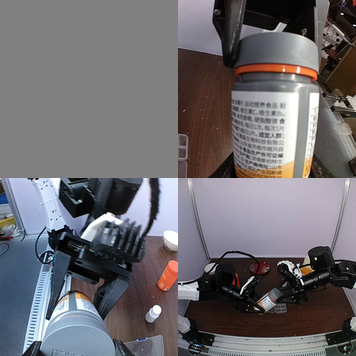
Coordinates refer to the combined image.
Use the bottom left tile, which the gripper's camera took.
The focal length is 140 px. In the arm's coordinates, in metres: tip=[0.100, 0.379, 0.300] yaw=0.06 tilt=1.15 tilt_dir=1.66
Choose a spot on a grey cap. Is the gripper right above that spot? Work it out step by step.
Grey cap: pixel (77, 350)
Where the gripper would land: (77, 347)
Offset right in the picture ≈ 0.001 m
Offset up in the picture ≈ -0.005 m
Picture right, in the arm's axes = (cos(yaw), sin(yaw)) = (cos(0.06), sin(0.06)) = (0.998, 0.060)
Picture up, in the arm's axes = (-sin(yaw), cos(yaw)) = (-0.060, 0.998)
Move = offset right × picture right + offset up × picture up = 0.001 × (0.998, 0.060) + (-0.005) × (-0.060, 0.998) = (0.001, -0.005) m
Goal = tip + move = (0.100, 0.379) + (0.001, -0.005) = (0.101, 0.374) m
Length of the move = √(0.001² + (-0.005)²) = 0.005 m
Lined up (within 0.02 m)? 0.005 < 0.02, so yes
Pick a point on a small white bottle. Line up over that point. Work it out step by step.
Small white bottle: pixel (153, 313)
Where the gripper would land: (77, 347)
Offset right in the picture ≈ 0.198 m
Offset up in the picture ≈ 0.119 m
Picture right, in the arm's axes = (cos(yaw), sin(yaw)) = (cos(0.06), sin(0.06)) = (0.998, 0.060)
Picture up, in the arm's axes = (-sin(yaw), cos(yaw)) = (-0.060, 0.998)
Move = offset right × picture right + offset up × picture up = 0.198 × (0.998, 0.060) + 0.119 × (-0.060, 0.998) = (0.190, 0.131) m
Goal = tip + move = (0.100, 0.379) + (0.190, 0.131) = (0.290, 0.510) m
Length of the move = √(0.190² + 0.131²) = 0.231 m
Lined up to begin with (within 0.02 m)? 0.231 ≥ 0.02, so no
